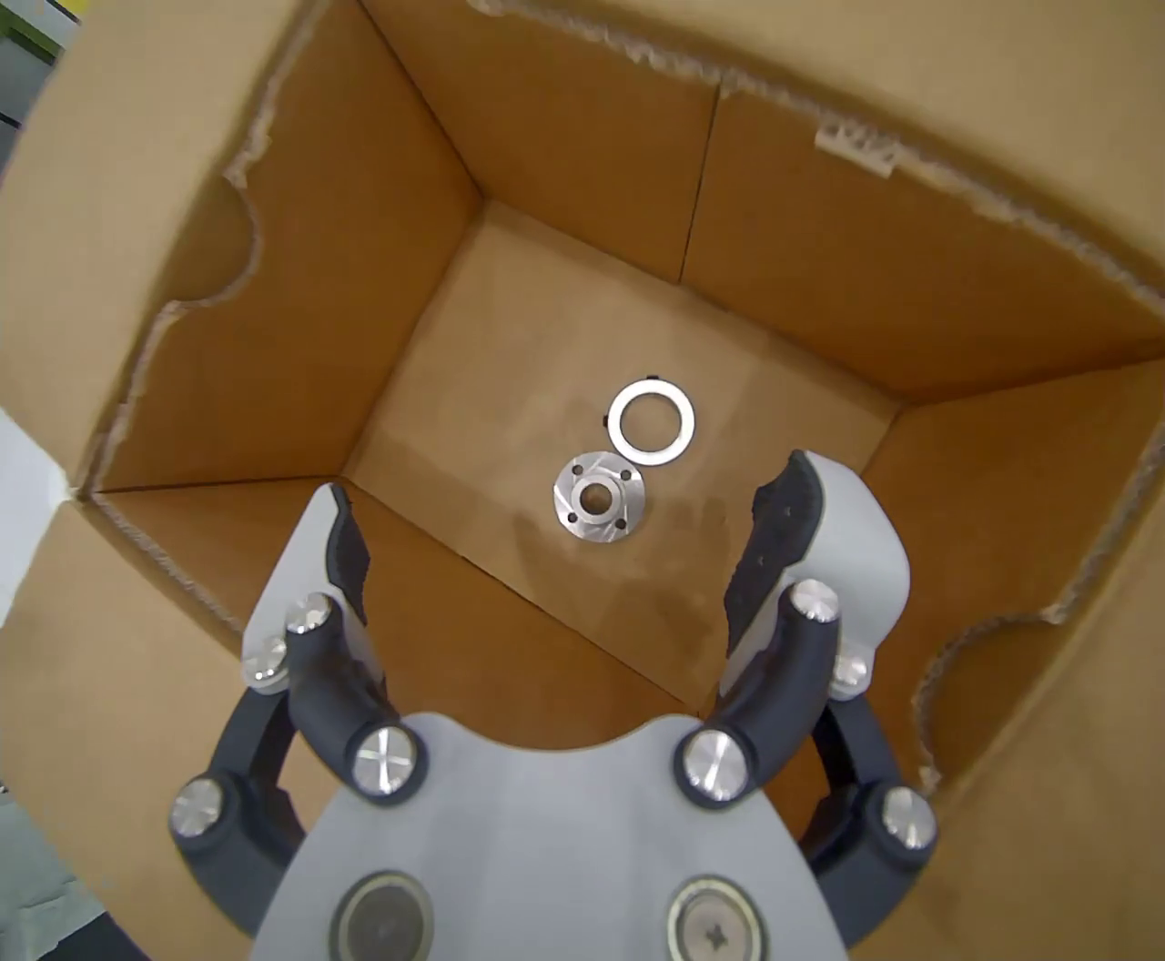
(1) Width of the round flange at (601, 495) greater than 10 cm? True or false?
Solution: false
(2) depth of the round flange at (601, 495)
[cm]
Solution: 27.1
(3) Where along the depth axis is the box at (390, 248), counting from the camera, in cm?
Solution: 23.9
